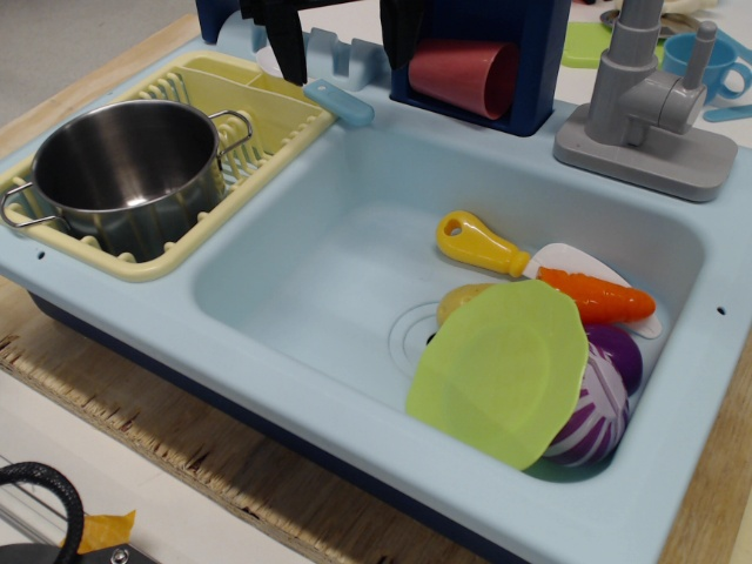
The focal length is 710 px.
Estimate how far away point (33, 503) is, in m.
0.27
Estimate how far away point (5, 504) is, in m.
0.27
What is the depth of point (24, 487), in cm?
27.9
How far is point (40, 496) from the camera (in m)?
0.28
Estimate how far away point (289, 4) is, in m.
0.36
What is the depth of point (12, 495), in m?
0.28
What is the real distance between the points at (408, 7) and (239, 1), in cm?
8.6
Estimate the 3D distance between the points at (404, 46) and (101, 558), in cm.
28.7
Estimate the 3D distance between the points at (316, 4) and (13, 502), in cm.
26.8
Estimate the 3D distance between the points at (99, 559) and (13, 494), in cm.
4.8
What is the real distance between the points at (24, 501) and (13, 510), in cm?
0.5
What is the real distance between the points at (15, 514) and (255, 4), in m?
0.26
